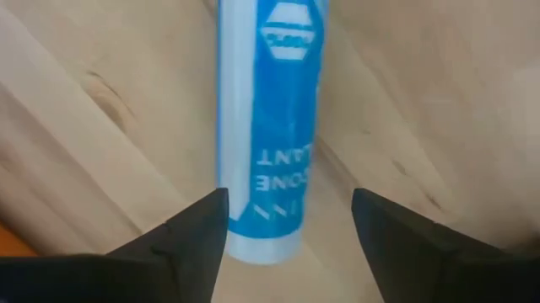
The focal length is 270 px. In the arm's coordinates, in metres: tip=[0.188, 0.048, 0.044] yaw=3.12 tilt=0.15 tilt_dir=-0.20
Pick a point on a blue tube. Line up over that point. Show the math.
Blue tube: pixel (272, 126)
Where the gripper would land: (296, 179)
Offset right in the image ≈ -0.012 m
Offset up in the image ≈ 0.026 m
Image right, in the arm's axes = (cos(yaw), sin(yaw)) = (cos(3.12), sin(3.12)) = (-1.000, 0.022)
Image up, in the arm's axes = (-sin(yaw), cos(yaw)) = (-0.022, -1.000)
Move = offset right × image right + offset up × image up = -0.012 × (-1.000, 0.022) + 0.026 × (-0.022, -1.000) = (0.011, -0.026) m
Target = tip + move = (0.188, 0.048) + (0.011, -0.026) = (0.199, 0.022) m
Length of the move = √(0.011² + (-0.026)²) = 0.028 m
Lined up before the move (within 0.02 m)? 0.028 ≥ 0.02, so no
